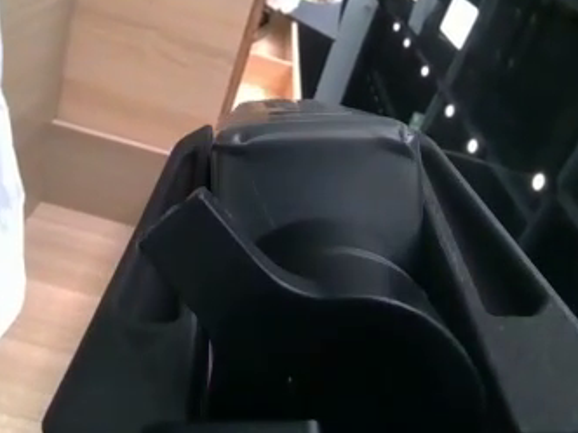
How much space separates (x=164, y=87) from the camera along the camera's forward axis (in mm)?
819

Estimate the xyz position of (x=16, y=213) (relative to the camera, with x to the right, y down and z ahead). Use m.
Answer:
(-0.242, -0.003, 0.492)

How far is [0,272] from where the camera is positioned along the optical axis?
0.47 metres

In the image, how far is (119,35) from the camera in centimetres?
77.9

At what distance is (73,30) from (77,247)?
0.31 m

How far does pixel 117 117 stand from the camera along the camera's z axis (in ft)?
2.75

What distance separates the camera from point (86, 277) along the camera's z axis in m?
0.78

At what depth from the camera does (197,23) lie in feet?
2.54

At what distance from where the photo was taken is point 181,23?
77.5 cm

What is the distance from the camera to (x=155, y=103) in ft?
2.72

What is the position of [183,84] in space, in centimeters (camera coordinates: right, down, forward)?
(-15.4, -19.5, 81.8)

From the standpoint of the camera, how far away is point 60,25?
72.8 centimetres

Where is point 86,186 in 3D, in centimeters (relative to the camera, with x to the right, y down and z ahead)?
(-31.6, -4.7, 87.0)
